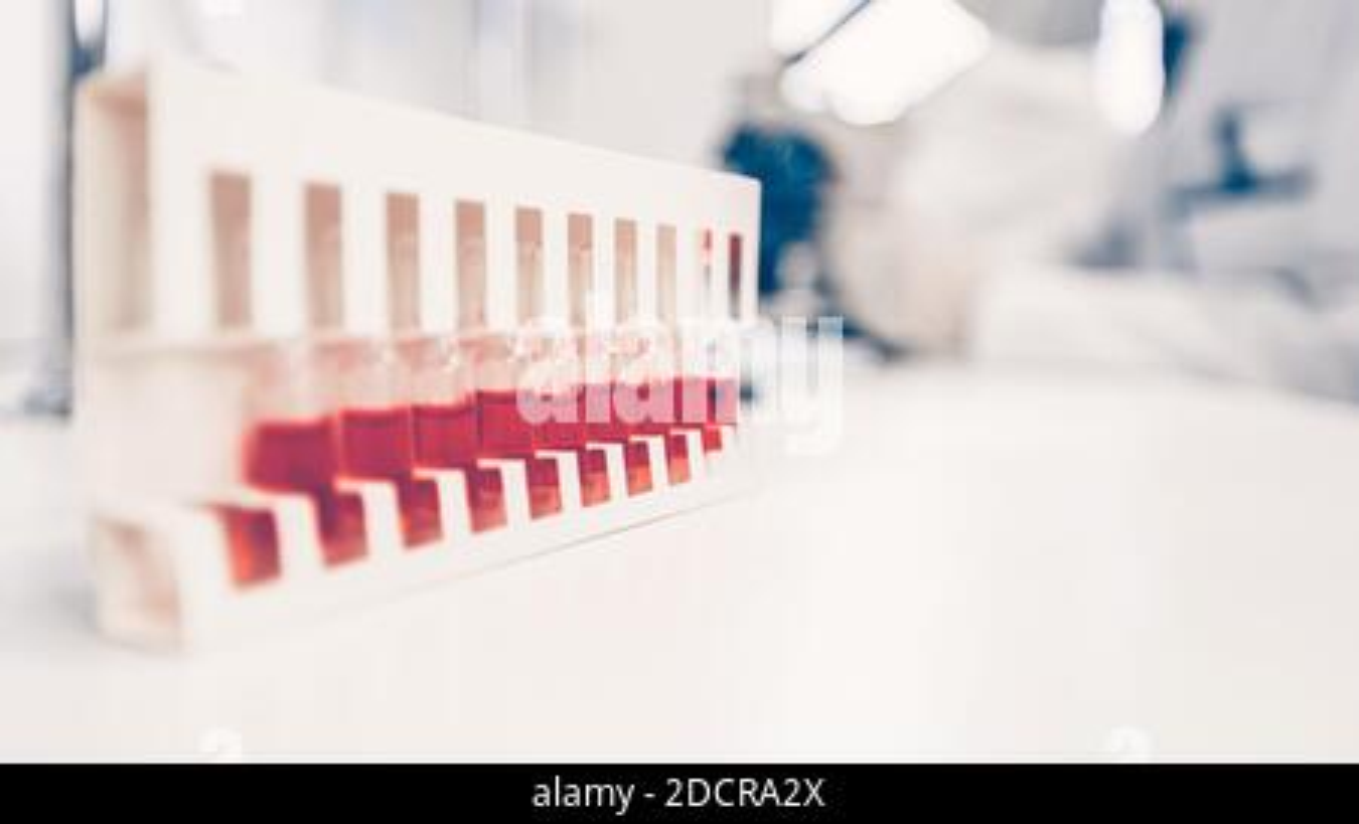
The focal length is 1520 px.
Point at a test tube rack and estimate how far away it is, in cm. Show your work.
Position in the image: (330, 327)
Endpoints: (77, 369), (753, 321)
Apparent span = sqrt((753 - 77)^2 + (369 - 321)^2) = 678 px
True span ≈ 14.5 cm
Depth = focal length * true span / apparent span = 1520 * 14.5 / 678 = 32.5 cm
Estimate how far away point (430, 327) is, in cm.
34.2
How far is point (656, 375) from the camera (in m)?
0.40
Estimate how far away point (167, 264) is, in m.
0.29
